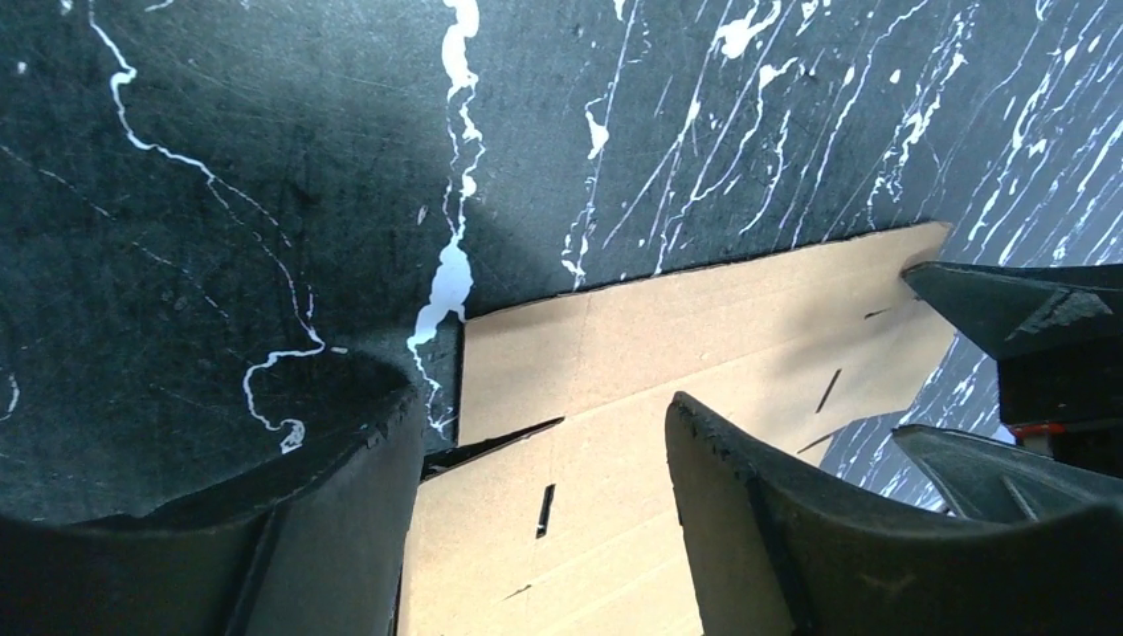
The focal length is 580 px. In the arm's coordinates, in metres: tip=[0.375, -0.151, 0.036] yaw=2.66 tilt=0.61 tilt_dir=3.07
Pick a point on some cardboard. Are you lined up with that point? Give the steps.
Cardboard: pixel (793, 337)
Where the gripper would land if lowered vertically: (510, 356)
Error right in the image ≈ 0.137 m
Error up in the image ≈ -0.050 m (as if seen from straight overhead; perspective puts the point's pixel above the landing spot)
Image right, in the arm's axes = (cos(yaw), sin(yaw)) = (cos(2.66), sin(2.66)) = (-0.886, 0.463)
Image up, in the arm's axes = (-sin(yaw), cos(yaw)) = (-0.463, -0.886)
Move = error right × image right + error up × image up = 0.137 × (-0.886, 0.463) + (-0.050) × (-0.463, -0.886) = (-0.098, 0.108) m
Target = tip + move = (0.375, -0.151) + (-0.098, 0.108) = (0.277, -0.043) m
Length of the move = √((-0.098)² + 0.108²) = 0.146 m
Lined up (within 0.02 m)? 0.146 ≥ 0.02, so no
